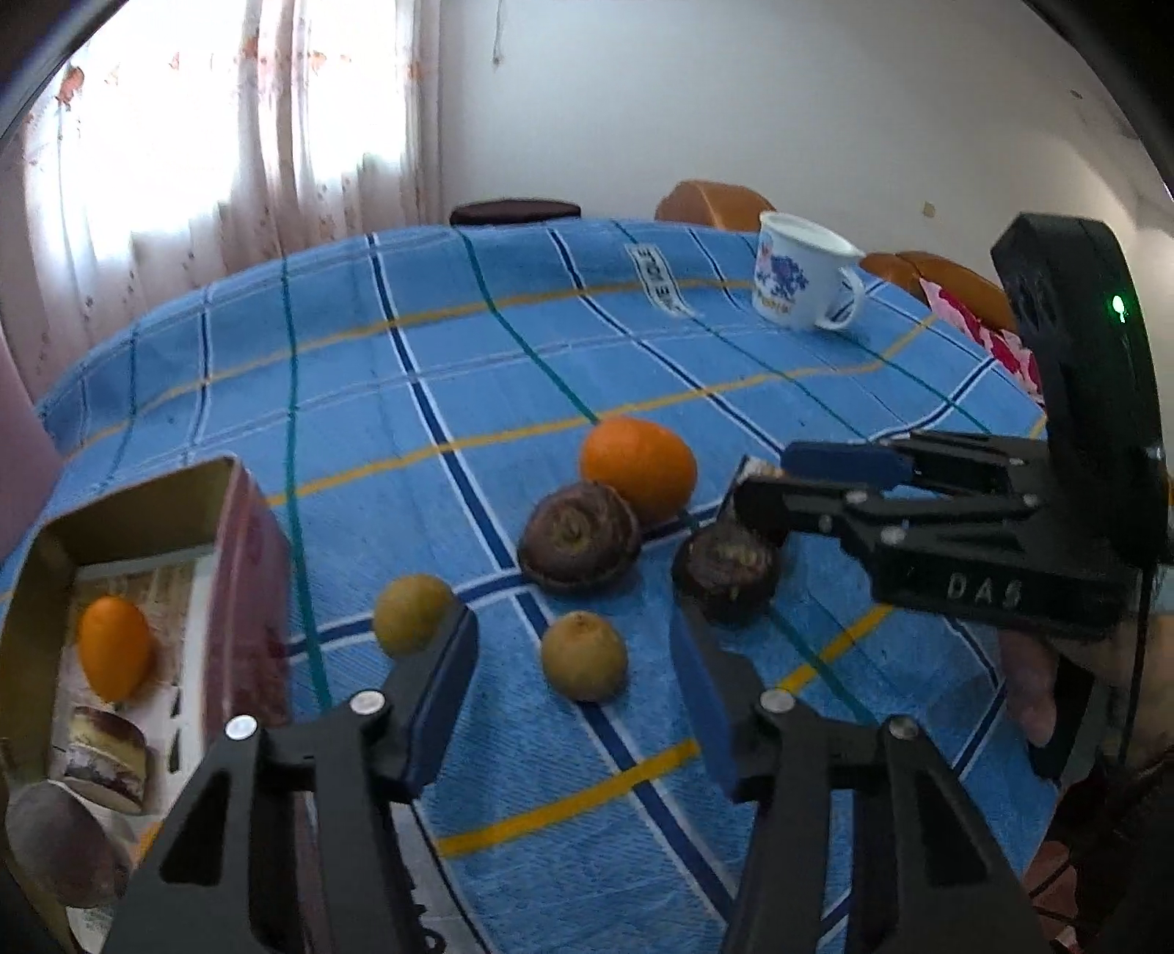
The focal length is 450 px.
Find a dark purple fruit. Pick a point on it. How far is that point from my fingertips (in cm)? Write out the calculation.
Where the fingertips would meet: pixel (572, 618), depth: about 13.1 cm
Dark purple fruit: pixel (580, 538), depth: about 14.5 cm
Ahead = object depth - fingertip depth = 14.5 - 13.1 = 1.4 cm
Right of the fingertips: about 0.3 cm
Down from the fingertips: about -2.3 cm
Distance = sqrt(ahead^2 + right^2 + down^2) = sqrt(1.4^2 + 0.3^2 + (-2.3)^2) = 2.7 cm
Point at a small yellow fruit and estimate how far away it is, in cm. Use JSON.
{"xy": [585, 657], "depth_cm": 12.0}
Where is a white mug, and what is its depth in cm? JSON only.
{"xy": [805, 263], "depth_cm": 31.0}
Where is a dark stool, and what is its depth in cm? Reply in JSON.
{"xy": [503, 210], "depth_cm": 168.8}
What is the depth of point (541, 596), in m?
0.15
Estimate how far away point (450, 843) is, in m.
0.09
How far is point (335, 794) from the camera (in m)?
0.05
